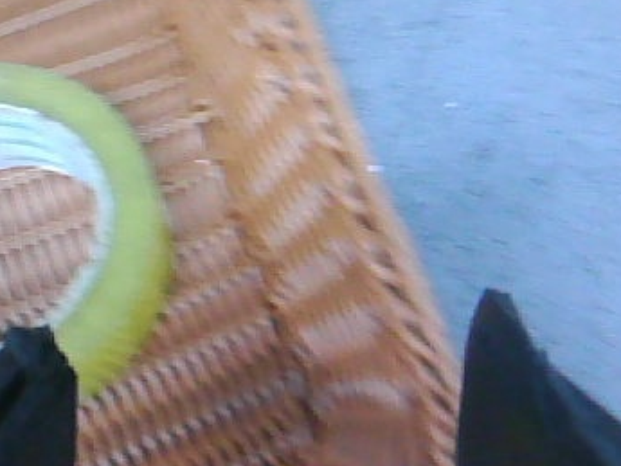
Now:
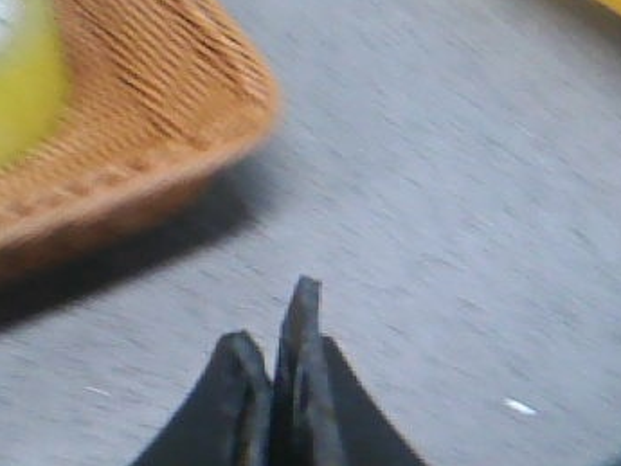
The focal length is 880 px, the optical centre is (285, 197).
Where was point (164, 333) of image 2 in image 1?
out of view
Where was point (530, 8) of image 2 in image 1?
out of view
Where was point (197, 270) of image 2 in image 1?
out of view
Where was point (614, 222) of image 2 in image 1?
out of view
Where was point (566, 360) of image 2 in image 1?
out of view
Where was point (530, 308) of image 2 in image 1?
out of view
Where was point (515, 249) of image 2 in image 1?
out of view
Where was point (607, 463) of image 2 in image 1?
out of view
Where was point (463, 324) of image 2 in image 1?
out of view
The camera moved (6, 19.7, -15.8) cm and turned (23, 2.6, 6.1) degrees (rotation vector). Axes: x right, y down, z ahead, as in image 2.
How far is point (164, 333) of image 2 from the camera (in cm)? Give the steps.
Same point in image 1: out of view, so can't triangulate
Estimated depth ~ 35.4 cm
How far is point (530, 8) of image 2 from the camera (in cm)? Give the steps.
Same point in image 1: out of view, so can't triangulate
Estimated depth ~ 49.5 cm
